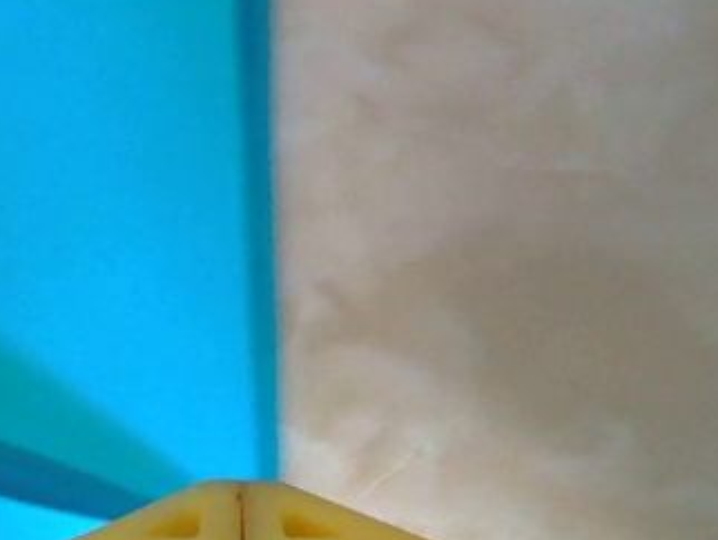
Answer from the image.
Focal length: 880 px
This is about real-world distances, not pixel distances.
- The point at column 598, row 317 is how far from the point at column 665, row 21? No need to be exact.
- about 3 cm
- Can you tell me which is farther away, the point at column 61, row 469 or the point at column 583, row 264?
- the point at column 61, row 469
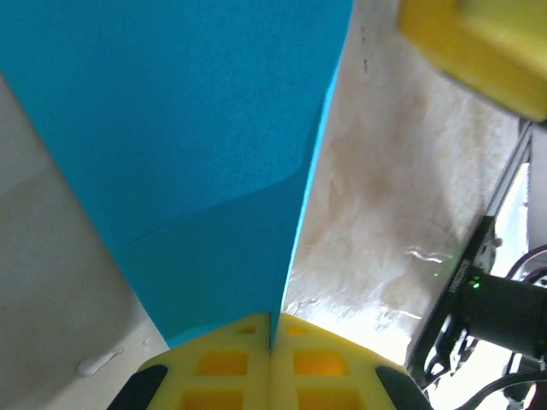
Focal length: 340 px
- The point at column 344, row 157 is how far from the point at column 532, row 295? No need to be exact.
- about 24 cm
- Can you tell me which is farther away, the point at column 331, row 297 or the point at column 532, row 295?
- the point at column 532, row 295
